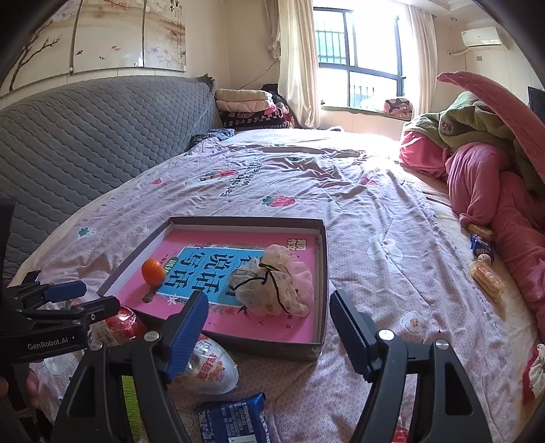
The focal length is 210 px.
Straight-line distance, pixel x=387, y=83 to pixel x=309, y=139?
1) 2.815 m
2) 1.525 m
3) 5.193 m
1) 2.815 m
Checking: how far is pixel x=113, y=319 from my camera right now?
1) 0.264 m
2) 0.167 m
2) 0.167 m
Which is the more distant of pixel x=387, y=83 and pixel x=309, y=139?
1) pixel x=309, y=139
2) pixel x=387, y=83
2) pixel x=387, y=83
